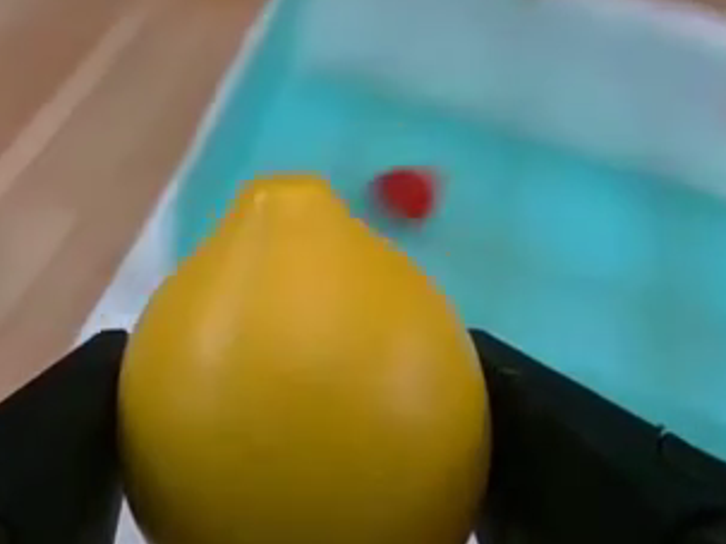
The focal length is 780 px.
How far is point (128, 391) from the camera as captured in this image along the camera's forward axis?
82 mm

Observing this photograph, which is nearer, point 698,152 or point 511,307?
point 511,307

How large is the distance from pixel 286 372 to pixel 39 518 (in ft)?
0.087

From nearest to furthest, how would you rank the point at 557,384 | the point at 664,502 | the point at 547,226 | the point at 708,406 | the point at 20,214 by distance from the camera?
the point at 664,502 → the point at 557,384 → the point at 20,214 → the point at 708,406 → the point at 547,226

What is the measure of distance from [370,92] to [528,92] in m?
0.073

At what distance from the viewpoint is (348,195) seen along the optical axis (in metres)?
0.342

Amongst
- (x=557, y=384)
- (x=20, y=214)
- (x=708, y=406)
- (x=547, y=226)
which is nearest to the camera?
(x=557, y=384)

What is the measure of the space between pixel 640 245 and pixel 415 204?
108mm

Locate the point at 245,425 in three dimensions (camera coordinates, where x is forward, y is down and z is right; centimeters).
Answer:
(7.2, 1.4, -1.1)

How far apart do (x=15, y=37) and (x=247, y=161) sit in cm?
13.7

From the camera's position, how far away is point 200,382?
0.073 meters

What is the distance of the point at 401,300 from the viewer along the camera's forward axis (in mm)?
78

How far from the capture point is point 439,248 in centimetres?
33.7

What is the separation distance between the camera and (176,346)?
7.6 cm

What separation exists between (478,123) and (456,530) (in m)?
0.325

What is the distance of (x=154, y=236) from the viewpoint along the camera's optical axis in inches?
12.04

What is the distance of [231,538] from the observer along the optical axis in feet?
0.246

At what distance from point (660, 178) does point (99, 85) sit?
0.270 metres

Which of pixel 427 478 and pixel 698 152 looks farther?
pixel 698 152

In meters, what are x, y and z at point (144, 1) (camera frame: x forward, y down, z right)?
(0.392, -0.144, -0.115)

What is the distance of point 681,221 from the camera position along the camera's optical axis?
383 mm

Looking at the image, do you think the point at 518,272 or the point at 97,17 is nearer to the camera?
the point at 518,272

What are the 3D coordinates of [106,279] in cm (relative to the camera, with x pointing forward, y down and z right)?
(28.8, 0.3, -9.9)
